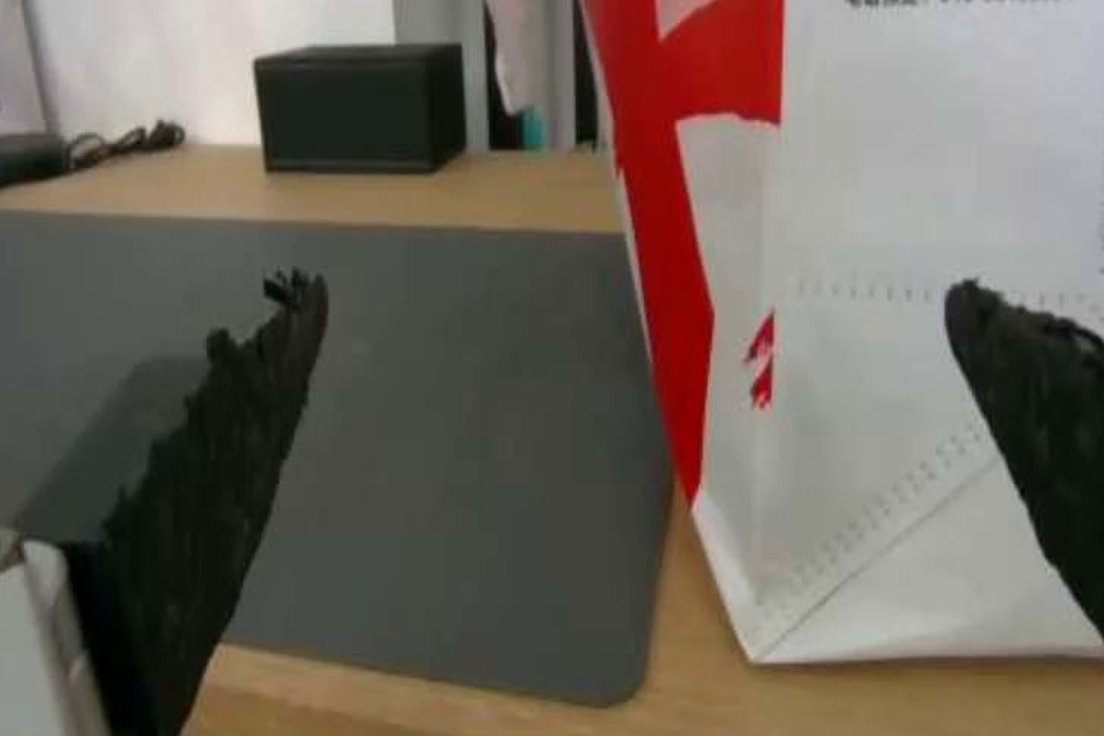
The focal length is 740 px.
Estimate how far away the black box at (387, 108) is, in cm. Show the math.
Physical size ≈ 22.3 cm
Edges: (260, 112), (463, 106)
Size in pixels = √((463 - 260)² + (112 - 106)²) = 203 px
Distance from the camera = focal length × physical size / size in pixels = 740 × 22.3 / 203 = 81.3 cm
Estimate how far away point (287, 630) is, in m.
0.287
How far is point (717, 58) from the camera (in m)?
0.225
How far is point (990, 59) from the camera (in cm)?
21.1
